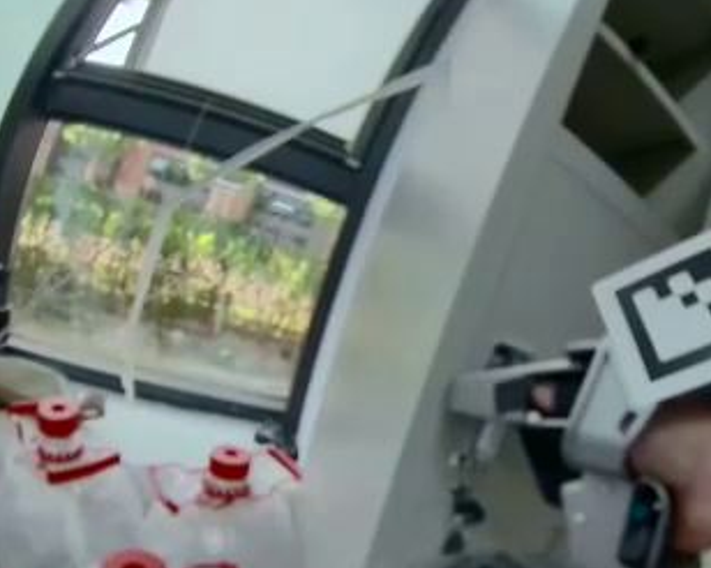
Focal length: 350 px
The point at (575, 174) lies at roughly 24.4 cm from the camera.
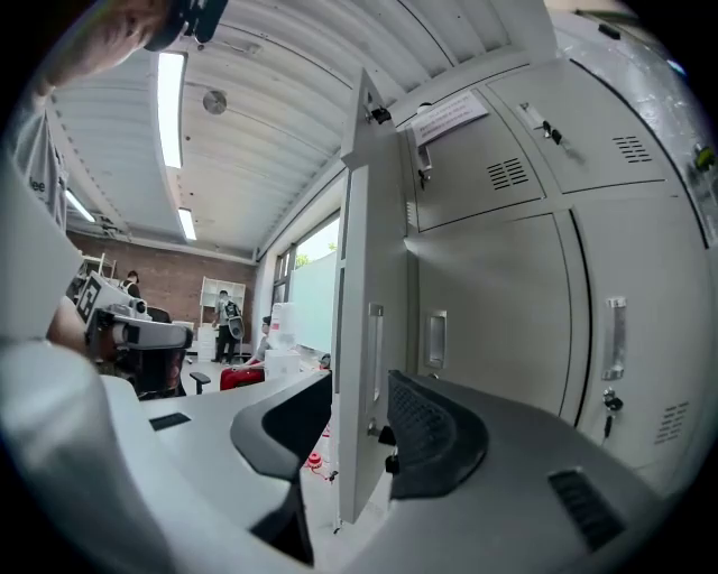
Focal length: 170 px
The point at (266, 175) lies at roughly 176.7 cm from the camera.
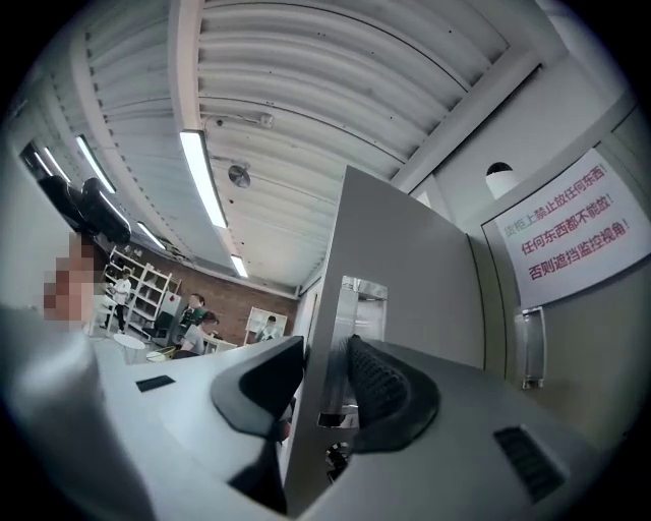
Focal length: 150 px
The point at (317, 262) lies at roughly 300.1 cm from the camera.
